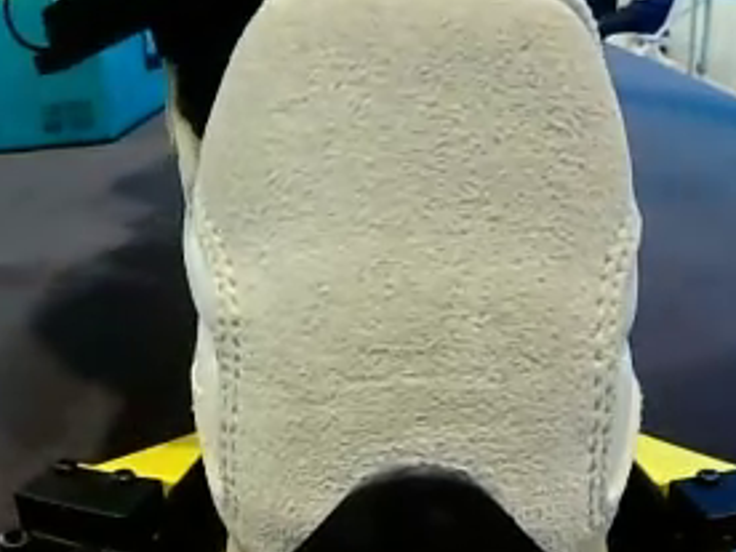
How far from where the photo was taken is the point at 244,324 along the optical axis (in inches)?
2.80

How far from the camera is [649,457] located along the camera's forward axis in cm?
8.8

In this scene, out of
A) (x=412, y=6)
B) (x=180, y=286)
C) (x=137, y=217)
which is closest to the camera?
(x=412, y=6)

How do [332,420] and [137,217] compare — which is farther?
[137,217]

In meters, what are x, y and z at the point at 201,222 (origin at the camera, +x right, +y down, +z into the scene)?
(-0.022, -0.007, 0.073)

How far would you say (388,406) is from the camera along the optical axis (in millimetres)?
68

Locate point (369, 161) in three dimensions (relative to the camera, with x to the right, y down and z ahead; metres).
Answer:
(0.000, -0.013, 0.065)

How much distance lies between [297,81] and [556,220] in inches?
1.40

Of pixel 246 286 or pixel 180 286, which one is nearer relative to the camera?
pixel 246 286

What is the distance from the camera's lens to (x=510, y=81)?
0.063 meters

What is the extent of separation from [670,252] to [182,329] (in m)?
0.214

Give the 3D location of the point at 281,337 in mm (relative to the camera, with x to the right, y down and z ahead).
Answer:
(-11, 8, 70)

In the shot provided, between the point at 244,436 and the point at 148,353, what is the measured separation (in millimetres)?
133

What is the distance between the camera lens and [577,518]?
67 millimetres

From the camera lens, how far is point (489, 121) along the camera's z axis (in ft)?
0.209

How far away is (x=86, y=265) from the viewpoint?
247 millimetres

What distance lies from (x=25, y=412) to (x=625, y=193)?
0.607ft

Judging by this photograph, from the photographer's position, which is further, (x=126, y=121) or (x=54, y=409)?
(x=126, y=121)

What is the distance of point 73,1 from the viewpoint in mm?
115

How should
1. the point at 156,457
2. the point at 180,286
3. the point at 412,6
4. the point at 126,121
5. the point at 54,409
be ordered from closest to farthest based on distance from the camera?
the point at 412,6
the point at 156,457
the point at 54,409
the point at 180,286
the point at 126,121

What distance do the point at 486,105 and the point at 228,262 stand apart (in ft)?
0.124

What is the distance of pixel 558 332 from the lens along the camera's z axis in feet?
0.215

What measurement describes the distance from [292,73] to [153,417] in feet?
0.433
